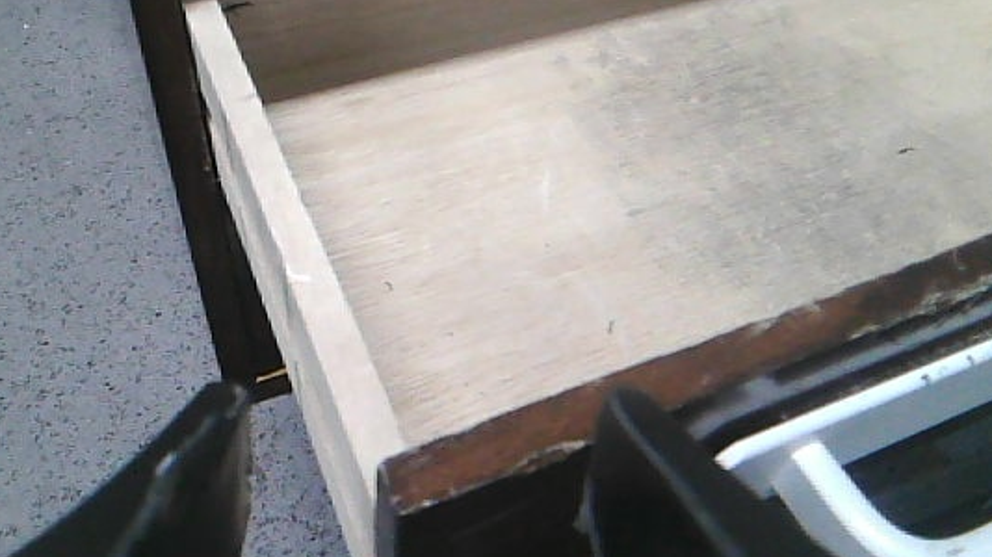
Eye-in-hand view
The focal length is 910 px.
Is the gripper pointing at the drawer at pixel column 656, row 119 tightly enough, meaning within 2 inches?
Answer:
No
how far ahead of the gripper tips is the drawer along its axis
In inches, please.
Answer:
7.8
